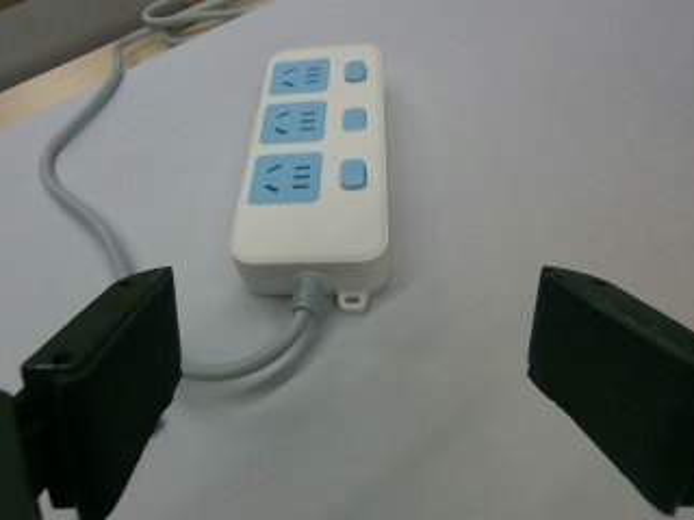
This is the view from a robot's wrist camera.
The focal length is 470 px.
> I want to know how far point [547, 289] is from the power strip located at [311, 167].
distance from point [547, 289] to the power strip located at [311, 167] is roughly 15.9cm
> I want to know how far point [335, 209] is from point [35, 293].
distance from point [335, 209] to point [35, 293] is roughly 16.4cm
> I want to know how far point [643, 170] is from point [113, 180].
distance from point [643, 170] to point [113, 180] is roughly 30.3cm
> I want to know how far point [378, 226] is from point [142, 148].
distance from point [378, 226] to point [142, 148] is roughly 18.1cm
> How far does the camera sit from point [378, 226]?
Point [378, 226] has a depth from the camera of 21.0cm.
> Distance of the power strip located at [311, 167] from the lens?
The depth of the power strip located at [311, 167] is 23.2cm.
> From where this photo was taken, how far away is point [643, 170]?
Point [643, 170] is at a depth of 25.9cm.
